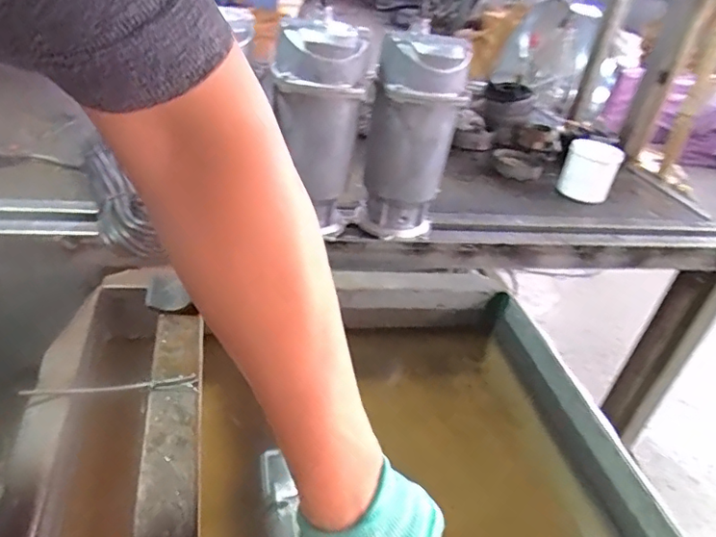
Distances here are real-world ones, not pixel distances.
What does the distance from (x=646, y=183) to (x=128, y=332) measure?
1178mm

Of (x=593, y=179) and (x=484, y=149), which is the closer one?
(x=593, y=179)

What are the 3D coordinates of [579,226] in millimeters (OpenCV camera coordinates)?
(418, -79, 1020)

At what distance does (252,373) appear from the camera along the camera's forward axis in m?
0.329

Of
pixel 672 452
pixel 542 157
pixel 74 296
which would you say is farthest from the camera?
pixel 74 296

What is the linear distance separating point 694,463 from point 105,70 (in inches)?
75.49

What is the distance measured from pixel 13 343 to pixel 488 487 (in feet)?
5.827

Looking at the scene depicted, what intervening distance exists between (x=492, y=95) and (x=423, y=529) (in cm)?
123.7

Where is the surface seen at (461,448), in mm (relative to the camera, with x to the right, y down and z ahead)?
(139, 243, 731)

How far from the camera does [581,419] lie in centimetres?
62.9

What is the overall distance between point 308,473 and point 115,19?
0.871 feet

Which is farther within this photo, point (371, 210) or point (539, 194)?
point (539, 194)

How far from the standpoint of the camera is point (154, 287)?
646 millimetres

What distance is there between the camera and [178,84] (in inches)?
10.70

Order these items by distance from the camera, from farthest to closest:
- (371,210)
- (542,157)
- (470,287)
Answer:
(542,157) > (371,210) > (470,287)

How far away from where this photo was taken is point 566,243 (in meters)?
0.951

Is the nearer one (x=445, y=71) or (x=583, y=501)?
(x=583, y=501)

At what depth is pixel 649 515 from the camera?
538 millimetres

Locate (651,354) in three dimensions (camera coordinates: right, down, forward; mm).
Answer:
(706, 207, 1305)

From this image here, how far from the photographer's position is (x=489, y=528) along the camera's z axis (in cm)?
68.0

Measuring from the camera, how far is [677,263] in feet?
3.482

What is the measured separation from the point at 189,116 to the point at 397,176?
0.549m

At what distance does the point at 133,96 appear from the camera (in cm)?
26.8
